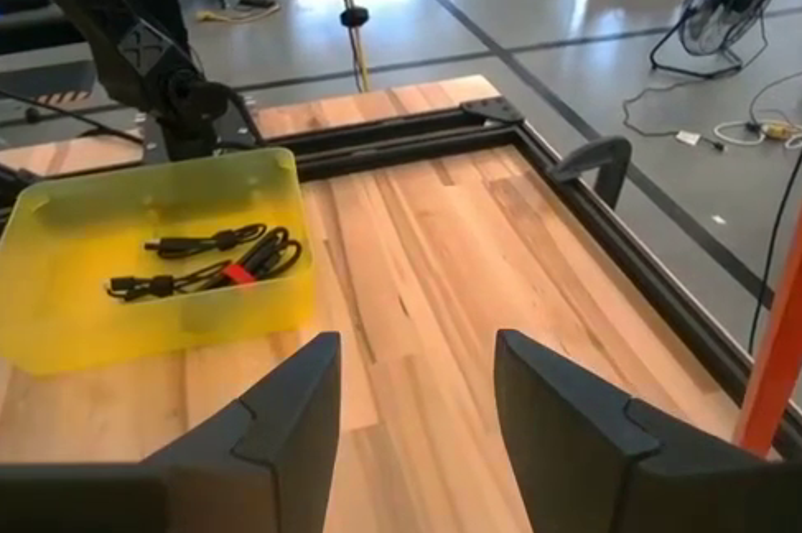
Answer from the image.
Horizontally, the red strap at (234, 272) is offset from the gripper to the left.
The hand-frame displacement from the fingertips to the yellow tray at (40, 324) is 24.6 centimetres left, 11.9 centimetres down and 24.1 centimetres forward.
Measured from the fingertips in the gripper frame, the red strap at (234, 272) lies 12.8 centimetres left, 11.3 centimetres down and 32.8 centimetres forward.
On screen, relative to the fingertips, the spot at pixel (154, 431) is lower.
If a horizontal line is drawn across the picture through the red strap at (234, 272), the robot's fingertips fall below it.
